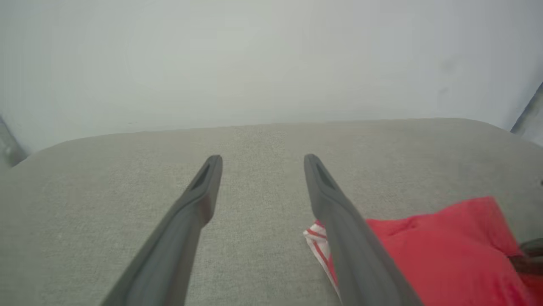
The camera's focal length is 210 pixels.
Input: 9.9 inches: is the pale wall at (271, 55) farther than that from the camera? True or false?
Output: True.
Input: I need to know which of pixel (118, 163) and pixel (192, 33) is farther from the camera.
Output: Pixel (192, 33).
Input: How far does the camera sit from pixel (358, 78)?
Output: 25.4 inches.
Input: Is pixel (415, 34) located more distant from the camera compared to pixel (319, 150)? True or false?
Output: True.
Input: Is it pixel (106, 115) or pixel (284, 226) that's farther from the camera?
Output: Pixel (106, 115).
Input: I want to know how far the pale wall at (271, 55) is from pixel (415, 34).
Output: 17.5 inches.
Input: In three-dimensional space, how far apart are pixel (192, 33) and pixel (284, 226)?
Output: 20.2 inches.
